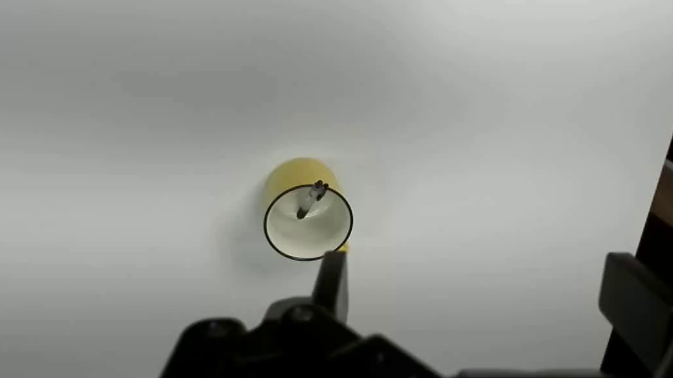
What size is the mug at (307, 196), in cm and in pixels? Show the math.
Physical span ≈ 11.7 cm
Edges: (306, 158), (309, 260)
Span in the image = √((309 − 306)² + (260 − 158)²) = 102 px
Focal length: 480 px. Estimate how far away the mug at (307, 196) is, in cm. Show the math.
Distance = focal length × physical span ÷ span in the image = 480 × 11.7 ÷ 102 = 55.1 cm
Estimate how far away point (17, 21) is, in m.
0.427
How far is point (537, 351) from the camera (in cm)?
84.9
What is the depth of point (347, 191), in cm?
59.8
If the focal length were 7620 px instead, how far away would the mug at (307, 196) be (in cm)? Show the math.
Distance = focal length × physical span ÷ span in the image = 7620 × 11.7 ÷ 102 = 874.1 cm
